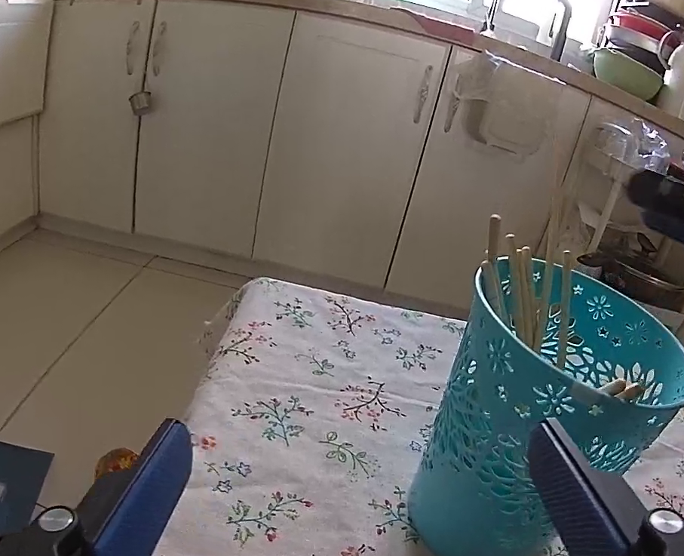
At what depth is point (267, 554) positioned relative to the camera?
0.220m

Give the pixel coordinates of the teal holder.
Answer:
[542,412]

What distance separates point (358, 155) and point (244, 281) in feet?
1.536

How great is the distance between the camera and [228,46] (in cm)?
99.7

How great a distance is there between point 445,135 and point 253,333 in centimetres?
83.1

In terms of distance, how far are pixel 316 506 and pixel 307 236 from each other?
991 mm

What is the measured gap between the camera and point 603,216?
0.869 meters

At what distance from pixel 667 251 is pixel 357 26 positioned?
3.240 ft

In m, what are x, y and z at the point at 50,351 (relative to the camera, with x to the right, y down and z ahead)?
(-0.642, 0.154, 0.864)

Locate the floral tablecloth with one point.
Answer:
(286, 412)

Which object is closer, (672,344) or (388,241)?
(672,344)

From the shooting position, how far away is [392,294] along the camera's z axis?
1271 millimetres

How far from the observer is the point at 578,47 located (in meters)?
1.388

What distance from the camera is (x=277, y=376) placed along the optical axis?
0.352 metres

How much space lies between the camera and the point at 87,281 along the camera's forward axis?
1114 mm

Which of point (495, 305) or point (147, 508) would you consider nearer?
point (147, 508)

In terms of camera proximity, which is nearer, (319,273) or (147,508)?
(147,508)

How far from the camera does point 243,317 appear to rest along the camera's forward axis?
0.403m

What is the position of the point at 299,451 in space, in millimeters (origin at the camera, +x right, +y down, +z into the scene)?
(-29, 115, 293)
